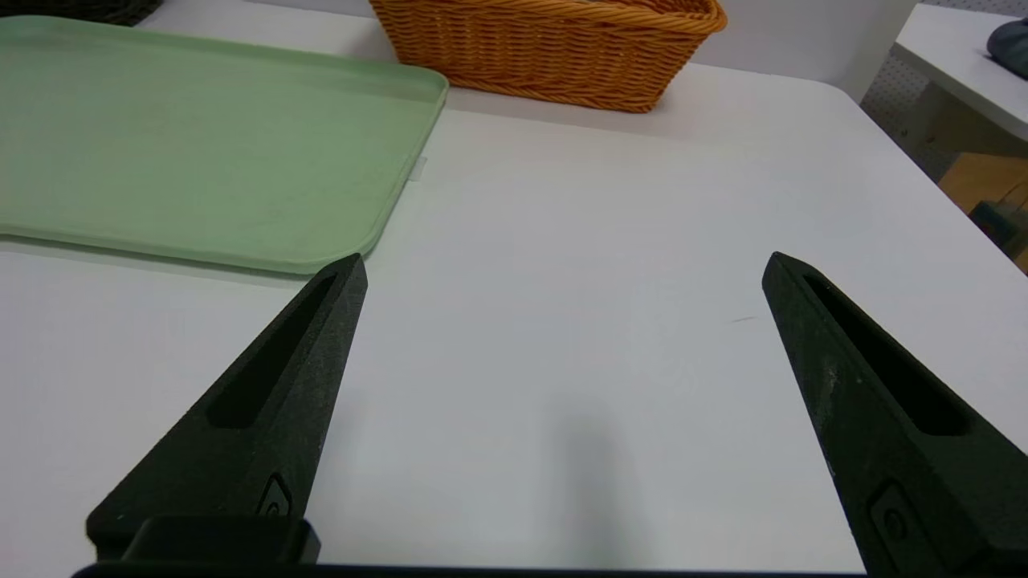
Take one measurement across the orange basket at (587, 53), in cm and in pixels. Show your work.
Real size ≈ 23.7 cm
Edge pixels: (397, 56), (691, 56)
Size in pixels = 691 − 397 = 294 px
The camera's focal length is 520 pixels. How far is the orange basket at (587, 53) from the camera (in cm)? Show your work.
Depth = focal length × real size ÷ size in pixels = 520 × 23.7 ÷ 294 = 41.9 cm
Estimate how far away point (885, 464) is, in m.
0.075
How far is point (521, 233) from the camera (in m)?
0.300
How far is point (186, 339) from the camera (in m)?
0.221
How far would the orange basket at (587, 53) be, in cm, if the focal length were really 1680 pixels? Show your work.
Depth = focal length × real size ÷ size in pixels = 1680 × 23.7 ÷ 294 = 135.4 cm
